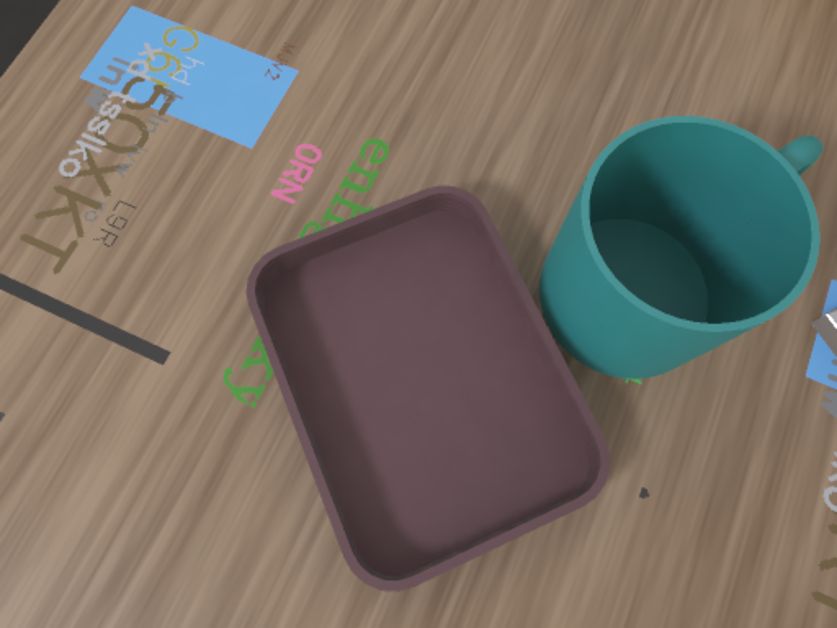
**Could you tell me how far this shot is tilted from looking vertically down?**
17°

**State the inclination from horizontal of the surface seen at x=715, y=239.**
89°

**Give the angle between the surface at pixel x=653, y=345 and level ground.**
90°

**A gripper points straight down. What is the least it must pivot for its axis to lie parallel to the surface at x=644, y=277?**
90°

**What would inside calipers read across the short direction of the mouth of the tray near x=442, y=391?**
10 centimeters

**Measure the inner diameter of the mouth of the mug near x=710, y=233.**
7 centimeters

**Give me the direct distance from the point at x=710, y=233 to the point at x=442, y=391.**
13 centimeters

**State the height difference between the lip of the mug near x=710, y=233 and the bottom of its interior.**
7 centimeters

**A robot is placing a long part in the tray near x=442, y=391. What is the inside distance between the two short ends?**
13 centimeters

